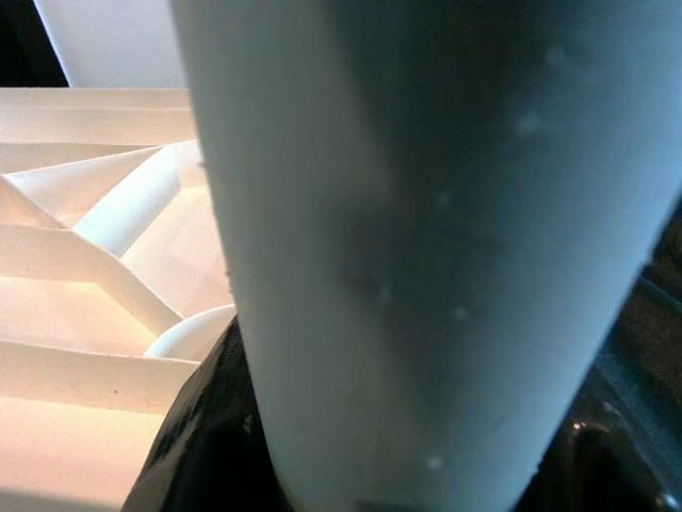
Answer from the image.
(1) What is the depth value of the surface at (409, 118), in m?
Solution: 0.042m
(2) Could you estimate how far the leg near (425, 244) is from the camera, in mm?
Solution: 47mm
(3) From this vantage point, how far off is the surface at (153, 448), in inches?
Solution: 2.4in
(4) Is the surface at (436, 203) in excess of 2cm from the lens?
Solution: yes
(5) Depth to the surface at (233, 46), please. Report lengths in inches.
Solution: 1.8in
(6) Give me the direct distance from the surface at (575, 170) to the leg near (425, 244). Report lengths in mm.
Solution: 18mm
